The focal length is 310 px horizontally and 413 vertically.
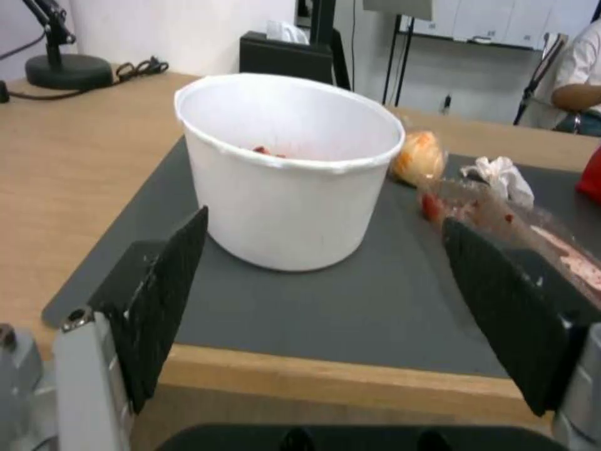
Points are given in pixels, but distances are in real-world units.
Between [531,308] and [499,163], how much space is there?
1.520 ft

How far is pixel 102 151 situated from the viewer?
1.313 feet

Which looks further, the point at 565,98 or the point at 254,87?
the point at 565,98

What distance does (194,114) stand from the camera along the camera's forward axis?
0.317m

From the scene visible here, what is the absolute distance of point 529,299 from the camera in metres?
0.079

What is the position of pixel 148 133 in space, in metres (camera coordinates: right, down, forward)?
(-0.232, -0.108, 0.464)

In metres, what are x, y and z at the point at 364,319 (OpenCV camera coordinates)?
(0.052, 0.056, 0.246)

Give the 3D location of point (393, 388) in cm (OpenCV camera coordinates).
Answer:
(6.5, 8.4, 21.1)

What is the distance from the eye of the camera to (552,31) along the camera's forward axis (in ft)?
8.662

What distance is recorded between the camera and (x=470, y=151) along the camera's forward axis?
1.985ft

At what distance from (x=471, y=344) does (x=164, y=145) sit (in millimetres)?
416

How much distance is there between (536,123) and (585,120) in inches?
10.75

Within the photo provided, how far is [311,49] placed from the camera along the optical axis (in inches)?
25.62

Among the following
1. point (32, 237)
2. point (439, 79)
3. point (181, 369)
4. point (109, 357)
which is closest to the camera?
point (109, 357)

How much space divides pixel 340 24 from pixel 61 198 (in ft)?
9.196

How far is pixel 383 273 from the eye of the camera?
290 mm

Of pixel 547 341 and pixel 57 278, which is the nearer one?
pixel 547 341

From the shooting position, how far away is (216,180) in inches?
9.33

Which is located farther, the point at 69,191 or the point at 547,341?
the point at 69,191

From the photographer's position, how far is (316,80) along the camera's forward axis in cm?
68.1

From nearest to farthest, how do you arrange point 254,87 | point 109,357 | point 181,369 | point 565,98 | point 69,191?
point 109,357 < point 181,369 < point 69,191 < point 254,87 < point 565,98

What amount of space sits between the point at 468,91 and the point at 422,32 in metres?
0.729

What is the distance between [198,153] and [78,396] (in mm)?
195
